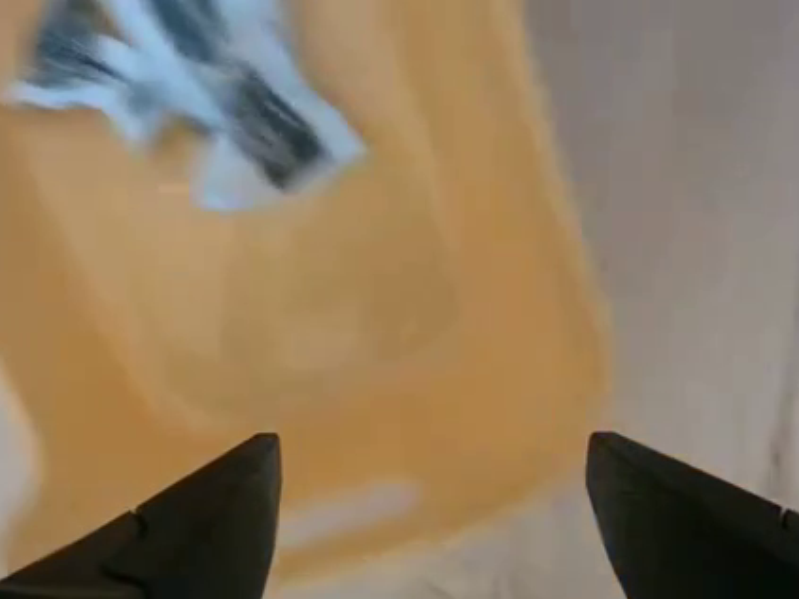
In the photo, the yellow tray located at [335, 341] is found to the left of the gripper.
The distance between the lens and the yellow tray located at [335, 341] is 8 inches.
